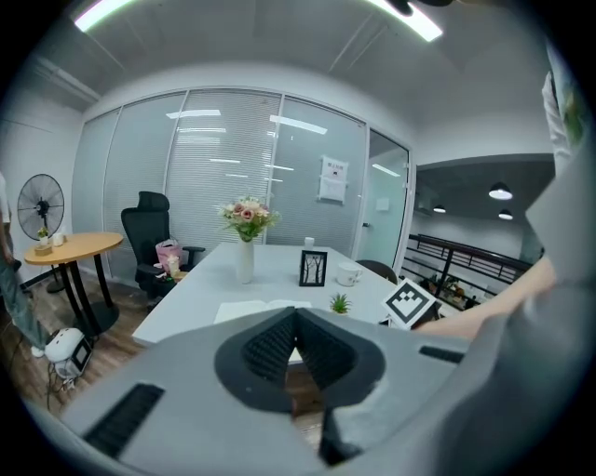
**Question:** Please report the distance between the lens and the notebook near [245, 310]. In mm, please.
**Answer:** about 373 millimetres

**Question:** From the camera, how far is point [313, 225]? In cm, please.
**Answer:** about 153.0 centimetres

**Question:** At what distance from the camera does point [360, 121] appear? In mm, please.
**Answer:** about 1453 millimetres

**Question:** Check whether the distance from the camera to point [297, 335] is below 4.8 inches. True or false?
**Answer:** true

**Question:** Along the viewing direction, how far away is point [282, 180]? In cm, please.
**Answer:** about 135.8 centimetres

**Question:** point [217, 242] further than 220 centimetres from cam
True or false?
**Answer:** false

